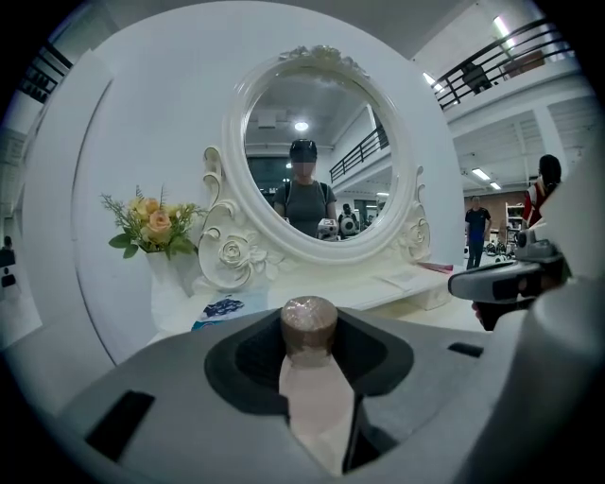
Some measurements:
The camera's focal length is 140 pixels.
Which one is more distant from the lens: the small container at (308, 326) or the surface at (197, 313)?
The surface at (197, 313) lies farther out.
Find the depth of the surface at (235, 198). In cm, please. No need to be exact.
26 cm or so.
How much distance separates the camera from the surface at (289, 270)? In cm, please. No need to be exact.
Depth: 31 cm.
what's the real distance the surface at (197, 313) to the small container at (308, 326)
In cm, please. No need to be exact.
The distance is about 25 cm.
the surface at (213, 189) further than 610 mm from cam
No
